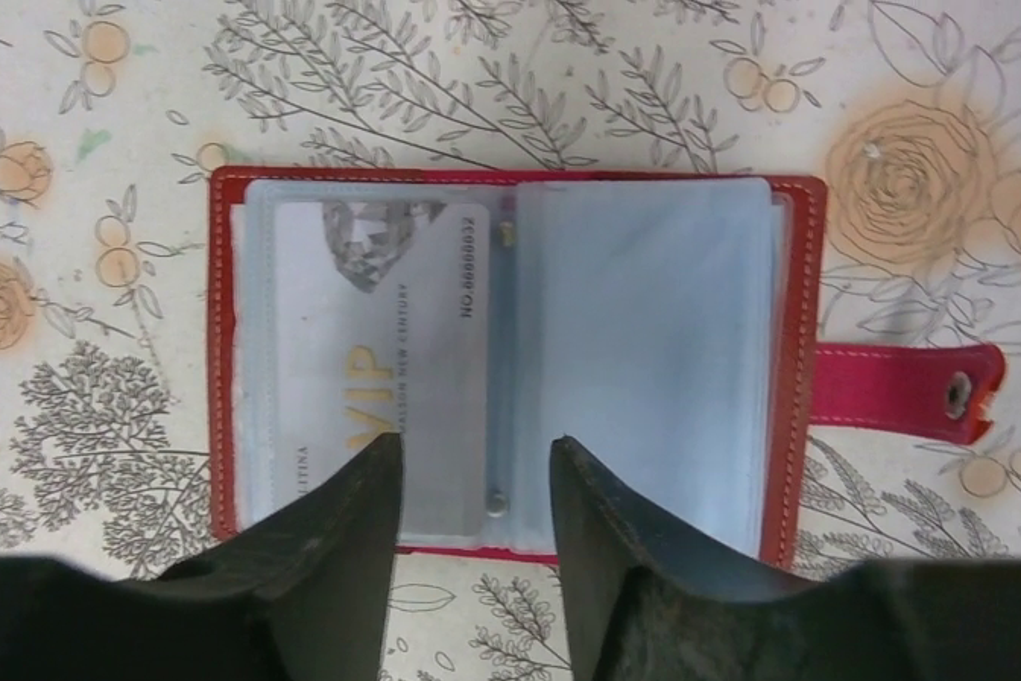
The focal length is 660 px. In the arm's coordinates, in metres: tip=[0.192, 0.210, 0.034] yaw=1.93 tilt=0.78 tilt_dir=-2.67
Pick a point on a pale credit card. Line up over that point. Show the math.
Pale credit card: pixel (380, 271)
Spot straight below the gripper: (485, 434)
Offset right in the picture: about -0.026 m
Offset up in the picture: about 0.041 m
Picture right, in the arm's axes = (cos(yaw), sin(yaw)) = (cos(1.93), sin(1.93)) = (-0.352, 0.936)
Picture up, in the arm's axes = (-sin(yaw), cos(yaw)) = (-0.936, -0.352)
Move = offset right * picture right + offset up * picture up = -0.026 * (-0.352, 0.936) + 0.041 * (-0.936, -0.352) = (-0.029, -0.039) m
Target = tip + move = (0.192, 0.210) + (-0.029, -0.039) = (0.163, 0.171) m
Distance to move = sqrt((-0.029)^2 + (-0.039)^2) = 0.049 m
Lined up before the move (within 0.02 m)? 0.049 >= 0.02, so no
